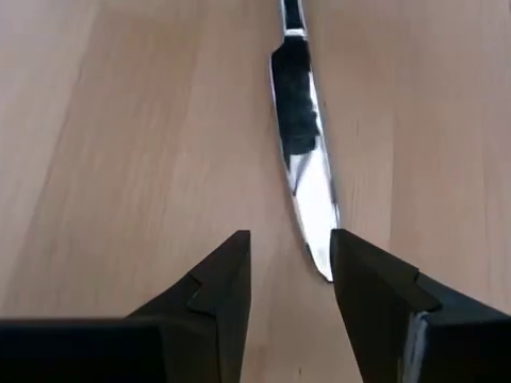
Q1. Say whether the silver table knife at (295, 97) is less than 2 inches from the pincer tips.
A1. nope

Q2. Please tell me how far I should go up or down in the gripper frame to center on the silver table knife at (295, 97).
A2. up by 1.6 inches

